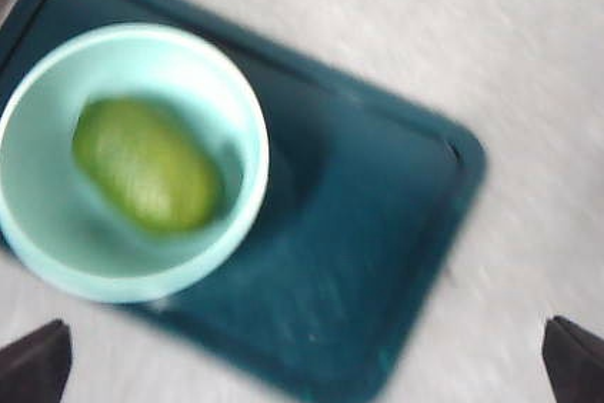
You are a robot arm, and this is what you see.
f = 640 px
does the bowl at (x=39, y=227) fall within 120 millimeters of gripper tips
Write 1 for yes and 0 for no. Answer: 0
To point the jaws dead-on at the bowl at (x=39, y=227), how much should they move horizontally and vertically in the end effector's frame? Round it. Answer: 5 inches to the left, 2 inches down
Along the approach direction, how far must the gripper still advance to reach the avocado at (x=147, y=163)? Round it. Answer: 6 inches
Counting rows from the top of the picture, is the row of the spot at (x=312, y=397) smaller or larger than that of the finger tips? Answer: Larger
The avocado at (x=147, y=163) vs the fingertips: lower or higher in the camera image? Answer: Higher
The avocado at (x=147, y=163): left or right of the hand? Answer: Left
